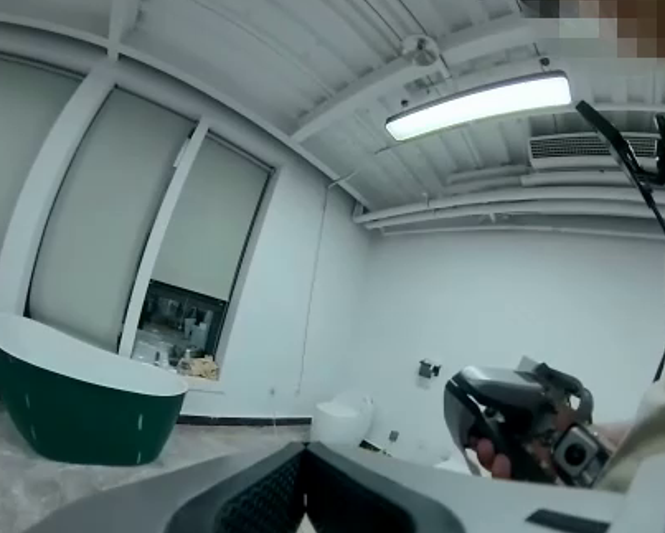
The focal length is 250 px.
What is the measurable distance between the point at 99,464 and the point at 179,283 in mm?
1468

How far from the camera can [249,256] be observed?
87.14 inches

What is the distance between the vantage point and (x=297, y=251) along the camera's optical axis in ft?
8.27

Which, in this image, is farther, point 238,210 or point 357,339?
point 357,339

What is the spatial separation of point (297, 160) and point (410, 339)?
2147mm

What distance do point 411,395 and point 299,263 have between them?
5.597ft

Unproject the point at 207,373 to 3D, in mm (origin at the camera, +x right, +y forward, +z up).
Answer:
(-1073, 1825, -892)

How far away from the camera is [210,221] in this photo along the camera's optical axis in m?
2.08

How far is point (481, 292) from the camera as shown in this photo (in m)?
2.18

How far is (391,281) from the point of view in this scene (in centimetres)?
286.2

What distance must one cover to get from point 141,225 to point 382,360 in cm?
257.9

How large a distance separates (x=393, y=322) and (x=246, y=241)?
5.641 ft

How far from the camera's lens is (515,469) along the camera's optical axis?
0.386 feet

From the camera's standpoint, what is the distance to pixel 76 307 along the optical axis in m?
1.28

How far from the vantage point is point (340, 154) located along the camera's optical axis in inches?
100.87

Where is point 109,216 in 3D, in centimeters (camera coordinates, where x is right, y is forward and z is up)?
(-165.6, 150.5, 47.0)

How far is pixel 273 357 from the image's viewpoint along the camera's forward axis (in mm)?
2245

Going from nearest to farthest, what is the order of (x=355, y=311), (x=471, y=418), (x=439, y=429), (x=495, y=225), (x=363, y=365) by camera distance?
(x=471, y=418) < (x=439, y=429) < (x=495, y=225) < (x=363, y=365) < (x=355, y=311)

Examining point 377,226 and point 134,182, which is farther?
point 377,226

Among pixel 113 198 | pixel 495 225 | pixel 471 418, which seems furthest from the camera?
pixel 495 225

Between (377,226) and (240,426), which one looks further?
(377,226)

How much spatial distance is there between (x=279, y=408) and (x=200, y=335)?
3.645 ft

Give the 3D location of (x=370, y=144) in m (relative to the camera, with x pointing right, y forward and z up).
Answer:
(0.366, 2.353, 1.156)
